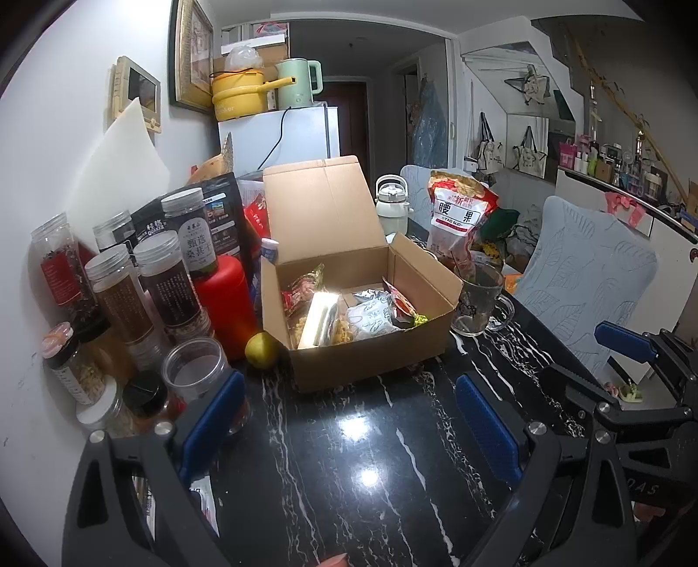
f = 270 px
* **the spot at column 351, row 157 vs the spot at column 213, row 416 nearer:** the spot at column 213, row 416
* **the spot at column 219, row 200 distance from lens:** 41 cm
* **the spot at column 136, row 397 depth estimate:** 21 cm
